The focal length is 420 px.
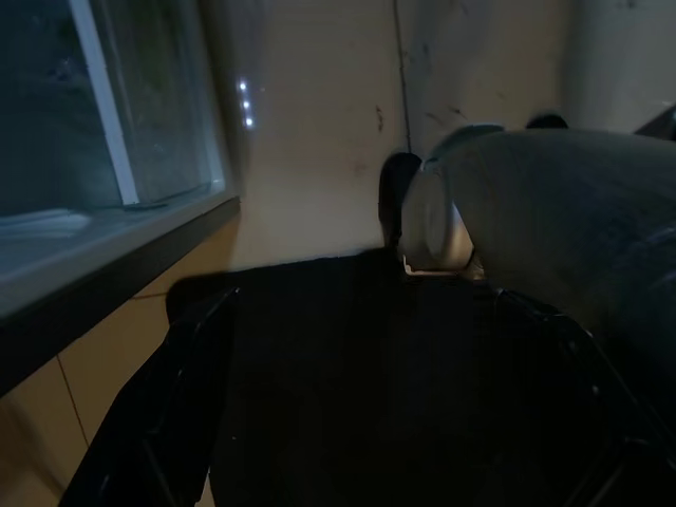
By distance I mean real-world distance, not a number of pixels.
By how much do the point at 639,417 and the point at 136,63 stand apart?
37.3 centimetres

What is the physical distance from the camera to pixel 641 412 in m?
0.065

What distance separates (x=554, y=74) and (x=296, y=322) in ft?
1.651

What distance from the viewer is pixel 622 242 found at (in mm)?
108

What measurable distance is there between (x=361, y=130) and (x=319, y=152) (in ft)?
0.214

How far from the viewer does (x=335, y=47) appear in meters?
0.543

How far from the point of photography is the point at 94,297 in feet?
0.630

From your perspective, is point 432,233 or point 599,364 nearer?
point 599,364

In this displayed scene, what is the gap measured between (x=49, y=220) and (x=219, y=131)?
9.17 inches

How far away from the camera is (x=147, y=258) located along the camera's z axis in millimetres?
249

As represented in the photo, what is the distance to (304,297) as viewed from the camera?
617 millimetres

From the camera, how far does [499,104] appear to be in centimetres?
58.0

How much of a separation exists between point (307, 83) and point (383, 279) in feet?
0.954

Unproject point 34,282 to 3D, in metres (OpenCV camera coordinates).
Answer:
(-0.118, 0.011, 0.161)

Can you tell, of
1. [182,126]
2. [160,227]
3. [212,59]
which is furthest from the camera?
[212,59]

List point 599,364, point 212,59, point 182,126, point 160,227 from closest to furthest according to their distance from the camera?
point 599,364, point 160,227, point 182,126, point 212,59

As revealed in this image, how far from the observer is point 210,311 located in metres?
0.090

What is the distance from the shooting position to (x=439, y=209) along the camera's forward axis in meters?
0.268

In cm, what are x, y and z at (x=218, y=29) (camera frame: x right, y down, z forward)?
(-14.9, -27.9, 51.5)

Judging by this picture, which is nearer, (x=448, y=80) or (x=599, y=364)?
(x=599, y=364)

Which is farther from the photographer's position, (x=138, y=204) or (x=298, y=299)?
(x=298, y=299)

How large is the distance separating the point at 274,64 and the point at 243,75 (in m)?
0.042

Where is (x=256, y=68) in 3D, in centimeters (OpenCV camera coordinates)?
(-10.6, -23.9, 53.7)
